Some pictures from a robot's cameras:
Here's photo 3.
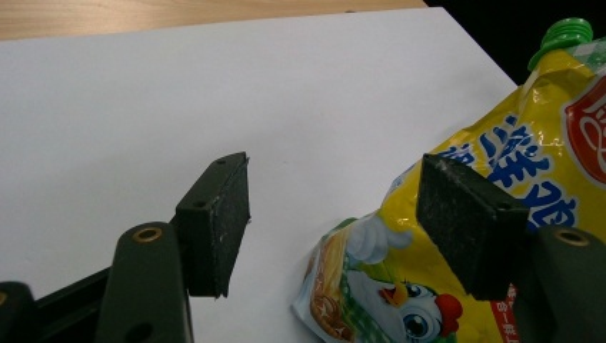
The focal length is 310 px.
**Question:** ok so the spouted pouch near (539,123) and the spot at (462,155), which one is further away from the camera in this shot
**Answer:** The spot at (462,155) is more distant.

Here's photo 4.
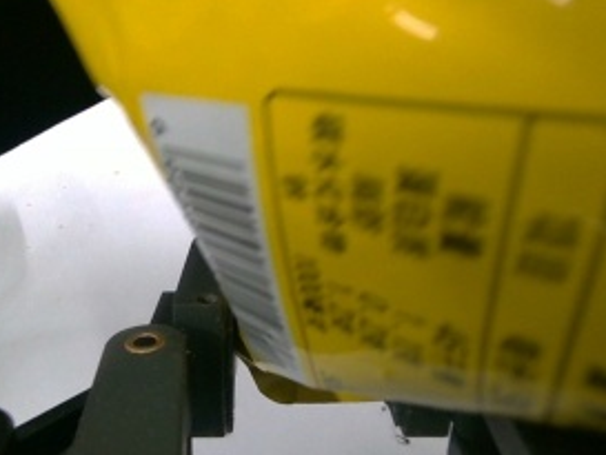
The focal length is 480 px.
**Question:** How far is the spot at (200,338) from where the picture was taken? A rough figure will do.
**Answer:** Looks like 8 cm.

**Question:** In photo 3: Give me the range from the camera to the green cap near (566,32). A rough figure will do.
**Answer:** The green cap near (566,32) sits about 13 cm away.

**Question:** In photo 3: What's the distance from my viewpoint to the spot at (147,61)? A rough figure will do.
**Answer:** 25 cm, roughly.

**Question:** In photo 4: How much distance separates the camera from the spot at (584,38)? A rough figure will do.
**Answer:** That's 4 cm.

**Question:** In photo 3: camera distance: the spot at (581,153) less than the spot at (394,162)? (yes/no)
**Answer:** yes

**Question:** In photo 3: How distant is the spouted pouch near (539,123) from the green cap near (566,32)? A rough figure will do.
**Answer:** Around 4 cm.

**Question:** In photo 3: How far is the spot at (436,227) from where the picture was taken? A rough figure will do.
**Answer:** Depth: 9 cm.

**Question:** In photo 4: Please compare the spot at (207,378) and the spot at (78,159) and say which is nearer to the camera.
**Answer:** Looks like the spot at (207,378).

